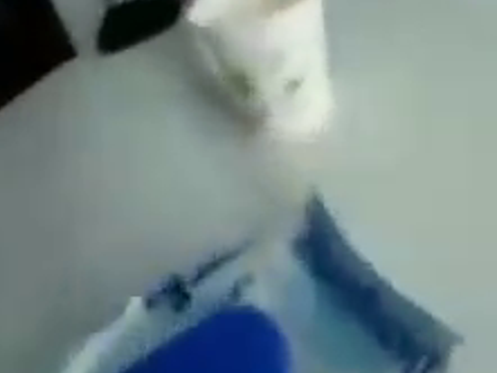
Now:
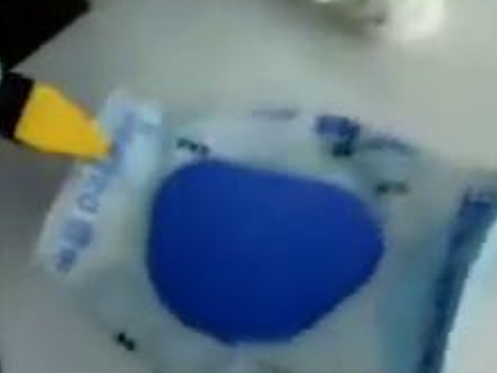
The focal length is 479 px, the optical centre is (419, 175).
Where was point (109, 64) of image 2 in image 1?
[50, 137]
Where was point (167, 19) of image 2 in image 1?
[103, 96]
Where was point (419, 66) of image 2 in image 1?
[294, 166]
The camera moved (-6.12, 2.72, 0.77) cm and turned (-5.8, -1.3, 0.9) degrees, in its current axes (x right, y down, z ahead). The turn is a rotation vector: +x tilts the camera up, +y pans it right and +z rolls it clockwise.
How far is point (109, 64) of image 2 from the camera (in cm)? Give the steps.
Same point in image 1: (50, 137)
Lens distortion: too large to triangulate
Estimated depth ≈ 30.0 cm
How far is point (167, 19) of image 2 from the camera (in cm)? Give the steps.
Same point in image 1: (103, 96)
Lens distortion: too large to triangulate
Estimated depth ≈ 32.3 cm
